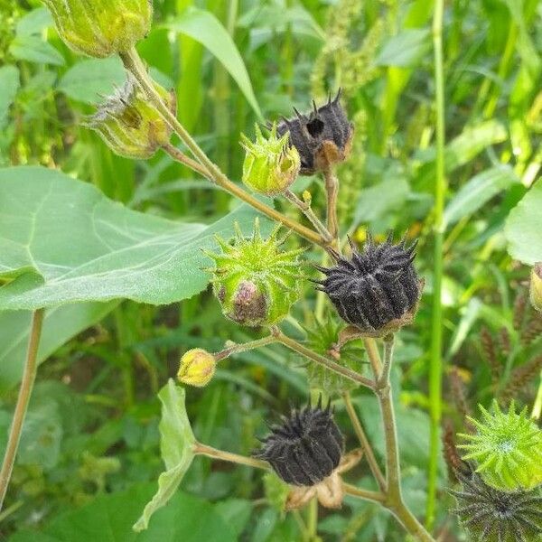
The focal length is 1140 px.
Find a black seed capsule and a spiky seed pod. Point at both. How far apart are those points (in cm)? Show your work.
Black seed capsule: pixel (373, 284), depth ≈ 23.8 cm
Spiky seed pod: pixel (256, 278), depth ≈ 24.3 cm
Difference in the image plane ≈ 2.5 cm
Depth difference = 24.3 − 23.8 = 0.5 cm
Straight-line distance = √(difference in the image plane² + depth difference²) = √(2.5² + 0.5²) = 2.5 cm
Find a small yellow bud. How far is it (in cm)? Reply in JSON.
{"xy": [197, 368], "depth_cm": 24.9}
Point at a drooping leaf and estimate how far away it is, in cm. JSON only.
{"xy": [170, 449], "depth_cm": 30.2}
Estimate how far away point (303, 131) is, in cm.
27.4
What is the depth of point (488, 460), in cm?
23.7
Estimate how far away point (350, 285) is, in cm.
23.9
